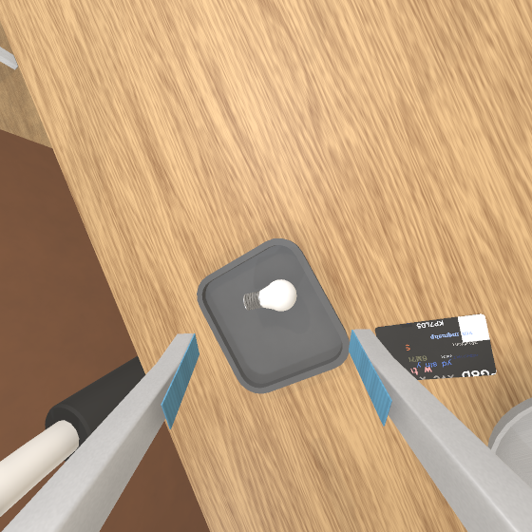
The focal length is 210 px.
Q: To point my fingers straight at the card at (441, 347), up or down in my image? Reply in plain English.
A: Direction: down.
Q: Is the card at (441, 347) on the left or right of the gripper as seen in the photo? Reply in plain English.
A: Right.
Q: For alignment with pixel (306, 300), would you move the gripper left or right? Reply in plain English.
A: Easy: right.
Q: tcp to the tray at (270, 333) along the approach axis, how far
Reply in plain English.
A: Close to 8.5 centimeters.
